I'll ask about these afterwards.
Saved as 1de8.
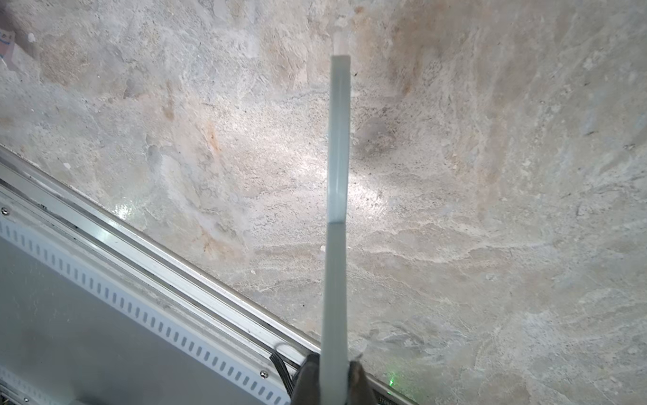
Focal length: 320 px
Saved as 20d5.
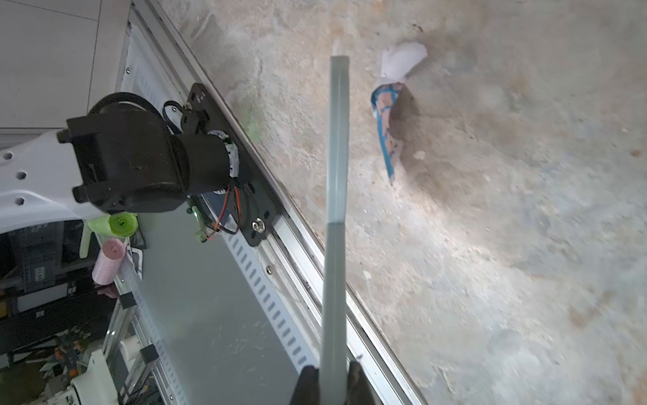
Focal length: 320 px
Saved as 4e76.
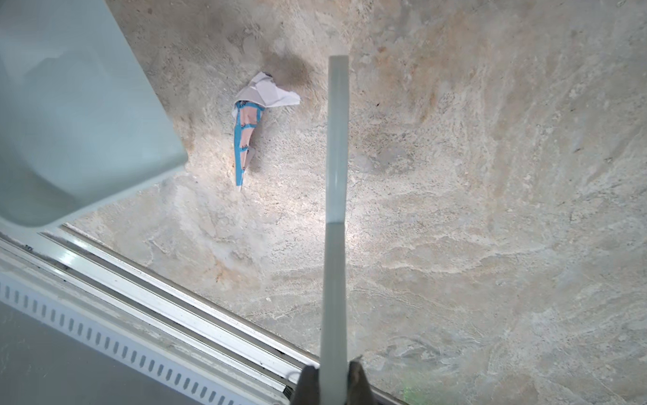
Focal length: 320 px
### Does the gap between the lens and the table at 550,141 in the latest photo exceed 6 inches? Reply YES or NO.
YES

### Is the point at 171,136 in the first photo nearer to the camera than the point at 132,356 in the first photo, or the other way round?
The point at 171,136 in the first photo sits closer.

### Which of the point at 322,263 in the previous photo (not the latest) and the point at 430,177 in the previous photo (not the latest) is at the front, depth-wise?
The point at 430,177 in the previous photo (not the latest), I think.

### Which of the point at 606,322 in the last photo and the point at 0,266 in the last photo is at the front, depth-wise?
Looks like the point at 606,322 in the last photo.

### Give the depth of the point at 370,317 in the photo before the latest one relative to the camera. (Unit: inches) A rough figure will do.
12 inches, roughly.

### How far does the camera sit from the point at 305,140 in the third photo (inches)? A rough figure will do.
Maybe 10 inches.

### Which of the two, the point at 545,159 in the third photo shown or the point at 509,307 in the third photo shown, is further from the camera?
the point at 509,307 in the third photo shown

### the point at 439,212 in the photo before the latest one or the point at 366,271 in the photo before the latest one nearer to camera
It's the point at 439,212 in the photo before the latest one.

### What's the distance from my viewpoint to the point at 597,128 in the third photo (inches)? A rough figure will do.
It's 9 inches away.

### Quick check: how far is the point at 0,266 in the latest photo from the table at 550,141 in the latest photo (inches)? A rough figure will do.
That's roughly 21 inches.

